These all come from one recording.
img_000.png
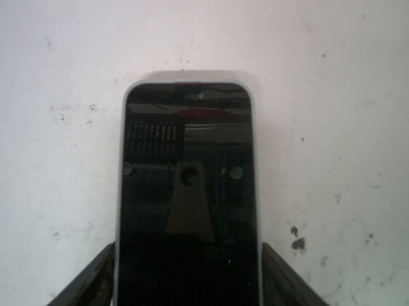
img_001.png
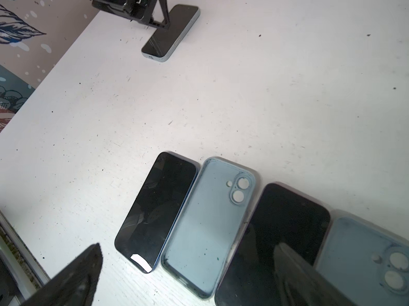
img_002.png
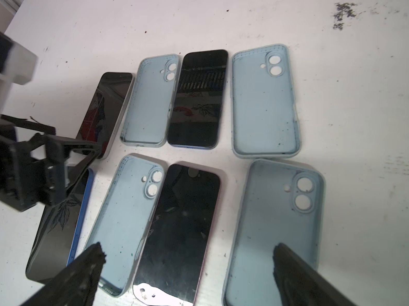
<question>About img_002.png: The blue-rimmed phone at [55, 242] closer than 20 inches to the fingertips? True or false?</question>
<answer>True</answer>
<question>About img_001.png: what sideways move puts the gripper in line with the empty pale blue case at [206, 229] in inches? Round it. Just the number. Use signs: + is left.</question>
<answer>-1</answer>
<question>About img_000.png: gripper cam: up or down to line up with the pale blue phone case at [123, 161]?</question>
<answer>up</answer>
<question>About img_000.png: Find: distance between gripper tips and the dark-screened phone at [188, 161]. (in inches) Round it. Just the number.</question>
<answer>2</answer>
